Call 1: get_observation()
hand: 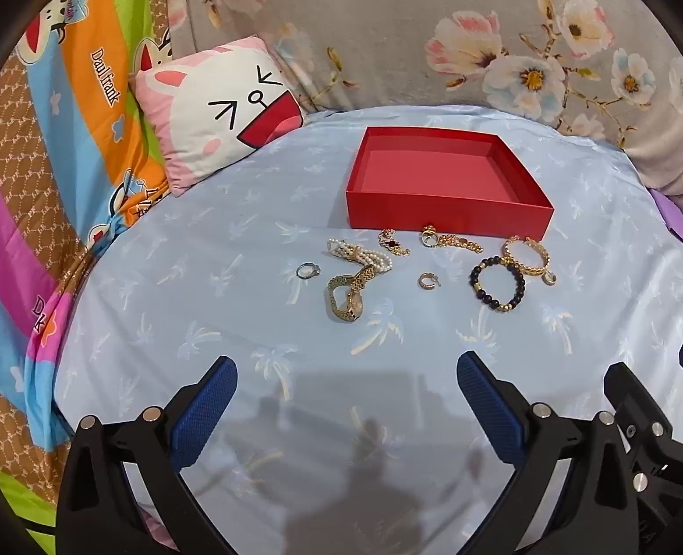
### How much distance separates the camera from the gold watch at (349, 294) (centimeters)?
23 centimetres from the camera.

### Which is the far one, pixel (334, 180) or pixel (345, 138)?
I think pixel (345, 138).

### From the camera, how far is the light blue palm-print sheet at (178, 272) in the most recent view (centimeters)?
The light blue palm-print sheet at (178, 272) in the most recent view sits about 30 centimetres away.

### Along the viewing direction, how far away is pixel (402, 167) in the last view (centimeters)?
Approximately 40 centimetres.

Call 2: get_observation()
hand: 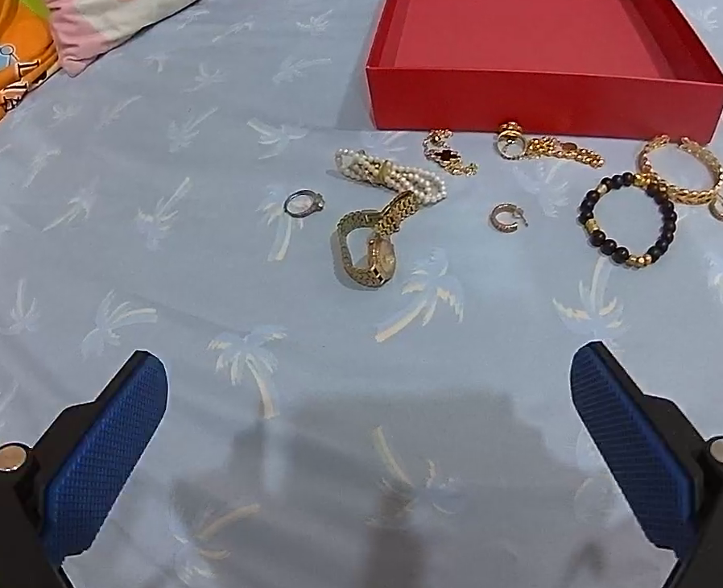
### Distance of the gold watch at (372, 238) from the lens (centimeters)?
I'd estimate 25 centimetres.

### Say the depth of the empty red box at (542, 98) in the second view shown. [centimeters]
It's roughly 27 centimetres from the lens.

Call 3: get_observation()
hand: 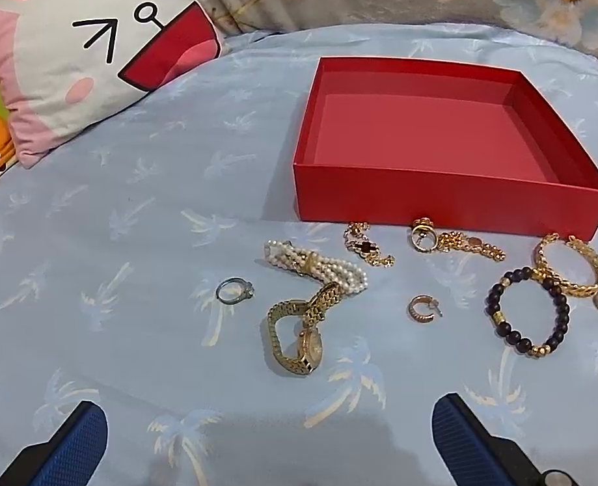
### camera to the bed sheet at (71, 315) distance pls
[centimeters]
25 centimetres from the camera.

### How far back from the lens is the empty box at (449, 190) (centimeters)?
I'd estimate 26 centimetres.

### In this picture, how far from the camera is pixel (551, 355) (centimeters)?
Roughly 20 centimetres.

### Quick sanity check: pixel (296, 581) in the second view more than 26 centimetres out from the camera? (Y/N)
N

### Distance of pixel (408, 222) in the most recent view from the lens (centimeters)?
Somewhere near 28 centimetres.

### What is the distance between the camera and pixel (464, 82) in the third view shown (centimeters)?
Somewhere near 42 centimetres.

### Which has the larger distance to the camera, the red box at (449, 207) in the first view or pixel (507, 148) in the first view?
It's pixel (507, 148) in the first view.

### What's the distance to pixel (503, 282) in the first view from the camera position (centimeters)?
Approximately 23 centimetres.

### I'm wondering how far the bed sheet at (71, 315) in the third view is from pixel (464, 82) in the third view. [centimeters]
It comes to 47 centimetres.

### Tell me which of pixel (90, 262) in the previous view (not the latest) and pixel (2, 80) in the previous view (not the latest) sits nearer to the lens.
Pixel (90, 262) in the previous view (not the latest) is closer to the camera.

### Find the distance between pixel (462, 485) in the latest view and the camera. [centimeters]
8 centimetres, roughly.

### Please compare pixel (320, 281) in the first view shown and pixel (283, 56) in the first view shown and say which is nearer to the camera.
Pixel (320, 281) in the first view shown is nearer.

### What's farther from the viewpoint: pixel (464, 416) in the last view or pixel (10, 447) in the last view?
Pixel (10, 447) in the last view, I'd say.

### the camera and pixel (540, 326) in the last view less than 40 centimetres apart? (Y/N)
Y

